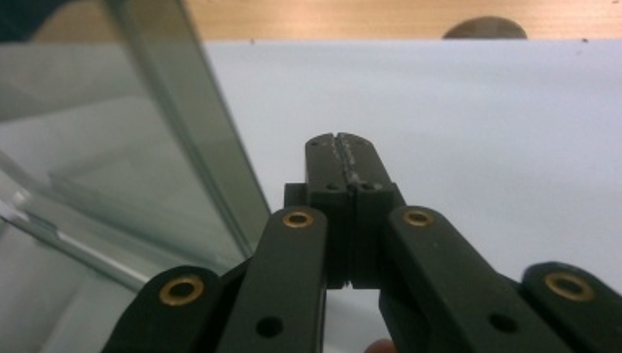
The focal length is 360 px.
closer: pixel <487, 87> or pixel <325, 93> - Pixel <487, 87>.
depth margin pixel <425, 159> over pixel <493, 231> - 0.026 metres.
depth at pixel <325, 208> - 0.087 metres.
